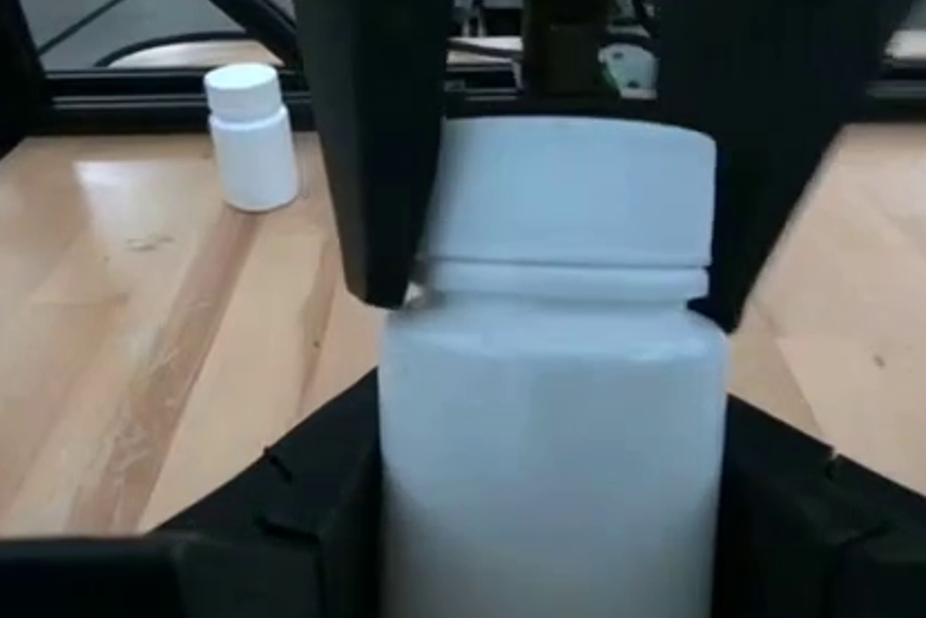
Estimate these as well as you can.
<question>Horizontally speaking, is the cap at pixel column 239, row 85 between the bottle at pixel column 552, row 373 and the right edge of the image?</question>
<answer>no</answer>
<question>If I put my fingers on the left side of the bottle at pixel column 552, row 373, from the camera's view, are they between the bottle at pixel column 552, row 373 and the cap at pixel column 239, row 85?</question>
<answer>yes</answer>
<question>If the photo were rotated 90 degrees clockwise, which would be further left: the cap at pixel column 239, row 85 or the bottle at pixel column 552, row 373?</question>
<answer>the bottle</answer>
<question>If you moved straight from the lens to each object at the same pace, which trip, to the bottle at pixel column 552, row 373 or the cap at pixel column 239, row 85, would be quicker?</question>
<answer>the bottle</answer>
